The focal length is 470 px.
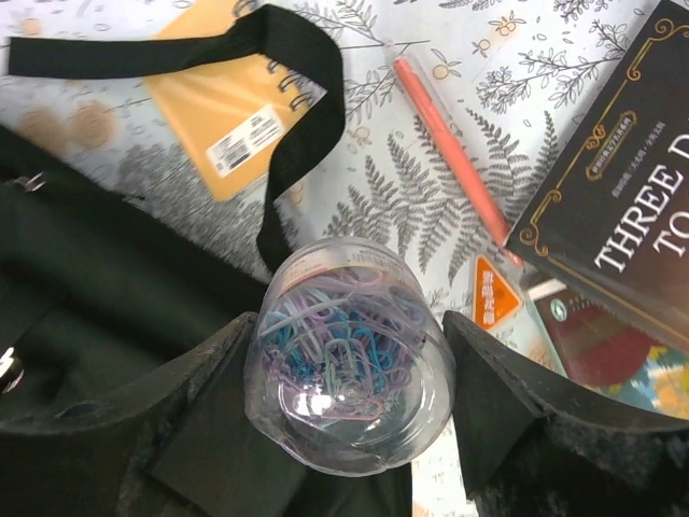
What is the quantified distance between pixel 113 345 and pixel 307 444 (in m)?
0.14

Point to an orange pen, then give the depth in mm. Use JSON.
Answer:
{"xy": [447, 151], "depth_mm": 265}

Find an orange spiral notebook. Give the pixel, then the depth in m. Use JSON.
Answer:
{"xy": [216, 108], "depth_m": 0.283}

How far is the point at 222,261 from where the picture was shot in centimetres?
28.8

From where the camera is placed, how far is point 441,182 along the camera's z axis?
27.3 cm

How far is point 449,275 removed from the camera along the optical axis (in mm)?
279

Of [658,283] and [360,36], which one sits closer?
[658,283]

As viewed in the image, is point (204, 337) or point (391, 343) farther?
point (204, 337)

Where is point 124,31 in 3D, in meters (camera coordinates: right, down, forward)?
(-0.138, -0.142, 0.294)

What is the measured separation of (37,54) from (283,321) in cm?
29.9

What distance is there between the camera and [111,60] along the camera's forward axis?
29.6cm

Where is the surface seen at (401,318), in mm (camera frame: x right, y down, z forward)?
(15, 16, 122)

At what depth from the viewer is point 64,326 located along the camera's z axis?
22.0 centimetres

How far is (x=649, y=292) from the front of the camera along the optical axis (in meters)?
0.23

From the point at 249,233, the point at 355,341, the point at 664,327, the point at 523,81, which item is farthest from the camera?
the point at 249,233

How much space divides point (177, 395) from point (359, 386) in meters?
0.06

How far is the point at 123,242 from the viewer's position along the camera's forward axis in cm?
23.3

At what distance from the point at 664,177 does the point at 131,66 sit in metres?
0.31

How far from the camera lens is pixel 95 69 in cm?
30.0
